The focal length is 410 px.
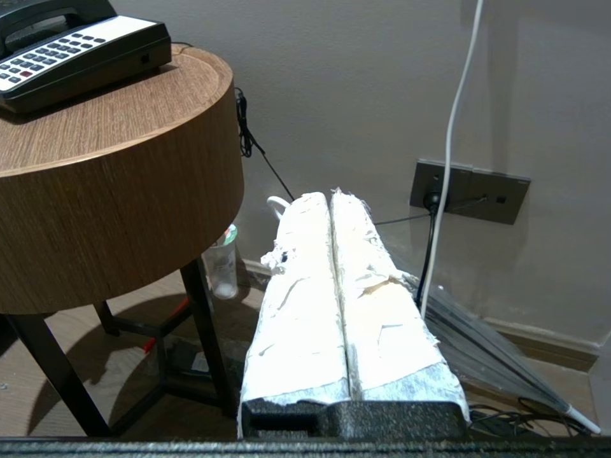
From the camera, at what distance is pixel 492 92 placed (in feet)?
1.873

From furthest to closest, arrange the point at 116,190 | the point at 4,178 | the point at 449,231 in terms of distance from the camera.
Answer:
the point at 449,231 → the point at 116,190 → the point at 4,178

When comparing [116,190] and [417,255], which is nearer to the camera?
[116,190]

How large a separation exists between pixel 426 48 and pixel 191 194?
38.7cm

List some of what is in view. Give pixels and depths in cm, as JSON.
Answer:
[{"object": "small bottle", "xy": [221, 267], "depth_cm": 91.9}]

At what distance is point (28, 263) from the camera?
34.1cm

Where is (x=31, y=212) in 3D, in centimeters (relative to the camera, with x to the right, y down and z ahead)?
(-21.9, -1.3, 31.5)

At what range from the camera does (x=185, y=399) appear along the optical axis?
30.09 inches

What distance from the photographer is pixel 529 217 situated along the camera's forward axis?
66.7 centimetres

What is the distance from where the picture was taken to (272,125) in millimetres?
718

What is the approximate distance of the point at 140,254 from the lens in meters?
0.387

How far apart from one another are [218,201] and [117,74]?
19.0cm

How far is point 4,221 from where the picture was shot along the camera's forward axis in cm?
31.3

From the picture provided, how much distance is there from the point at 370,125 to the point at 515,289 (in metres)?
0.413

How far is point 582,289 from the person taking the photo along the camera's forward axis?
0.723m

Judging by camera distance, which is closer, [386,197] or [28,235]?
[28,235]

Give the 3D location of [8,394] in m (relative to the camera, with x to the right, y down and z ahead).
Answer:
(-0.595, 0.330, 0.782)

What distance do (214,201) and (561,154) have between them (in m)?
0.496
